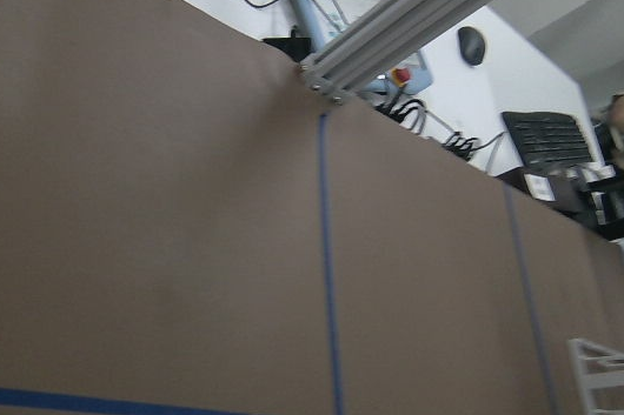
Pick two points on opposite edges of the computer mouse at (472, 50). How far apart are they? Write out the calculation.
Actual size ≈ 8.8 cm
Edges: (472, 27), (472, 65)
Apparent size = 65 - 27 = 38 px
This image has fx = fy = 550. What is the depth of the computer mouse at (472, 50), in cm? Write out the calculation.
Distance from the camera = focal length · actual size / apparent size = 550 · 8.8 / 38 = 127.4 cm
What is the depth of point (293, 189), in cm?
57.0
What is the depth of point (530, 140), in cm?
126.4
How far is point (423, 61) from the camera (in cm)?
101.8
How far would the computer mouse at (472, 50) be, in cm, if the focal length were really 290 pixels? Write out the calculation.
Distance from the camera = focal length · actual size / apparent size = 290 · 8.8 / 38 = 67.2 cm
